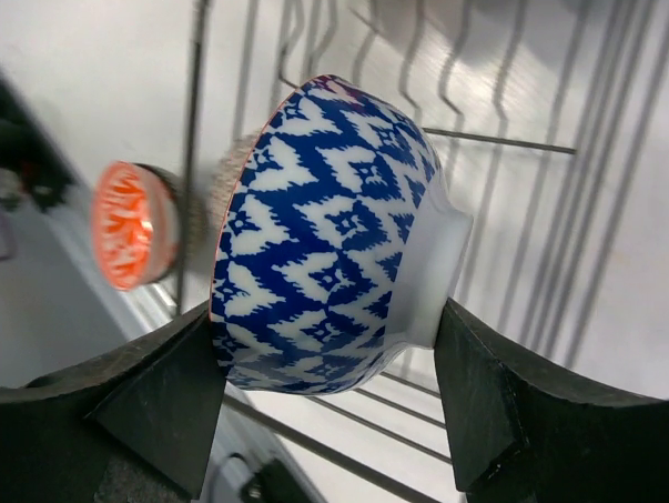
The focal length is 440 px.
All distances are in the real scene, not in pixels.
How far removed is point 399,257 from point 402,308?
0.01 metres

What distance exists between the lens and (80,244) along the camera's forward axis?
549mm

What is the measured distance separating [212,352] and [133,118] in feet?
1.45

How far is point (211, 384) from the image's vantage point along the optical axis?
0.12 meters

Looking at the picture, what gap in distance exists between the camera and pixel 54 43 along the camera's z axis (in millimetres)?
530

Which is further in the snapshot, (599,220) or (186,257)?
(186,257)

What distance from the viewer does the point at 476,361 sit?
0.09 metres

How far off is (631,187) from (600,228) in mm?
31

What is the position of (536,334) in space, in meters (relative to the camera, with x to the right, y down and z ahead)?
(0.144, 0.059, 0.306)

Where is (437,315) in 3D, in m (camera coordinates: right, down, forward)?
(0.030, 0.019, 0.127)

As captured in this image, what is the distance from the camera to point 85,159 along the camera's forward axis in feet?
1.73

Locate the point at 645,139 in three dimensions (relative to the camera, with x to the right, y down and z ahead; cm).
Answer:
(19.4, -7.0, 26.3)

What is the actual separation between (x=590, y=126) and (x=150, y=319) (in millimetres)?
468

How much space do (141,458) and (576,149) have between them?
314 mm

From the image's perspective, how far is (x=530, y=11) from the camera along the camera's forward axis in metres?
0.28

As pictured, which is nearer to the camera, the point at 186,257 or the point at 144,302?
the point at 186,257

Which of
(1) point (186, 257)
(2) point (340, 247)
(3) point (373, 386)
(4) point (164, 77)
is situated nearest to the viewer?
(3) point (373, 386)

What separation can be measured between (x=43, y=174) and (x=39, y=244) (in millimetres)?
96

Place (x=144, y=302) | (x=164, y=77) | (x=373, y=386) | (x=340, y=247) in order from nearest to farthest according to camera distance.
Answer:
1. (x=373, y=386)
2. (x=340, y=247)
3. (x=164, y=77)
4. (x=144, y=302)

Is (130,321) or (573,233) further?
(130,321)

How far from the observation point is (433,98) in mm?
321

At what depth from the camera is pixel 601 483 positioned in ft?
0.16

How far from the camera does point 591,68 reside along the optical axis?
0.27m
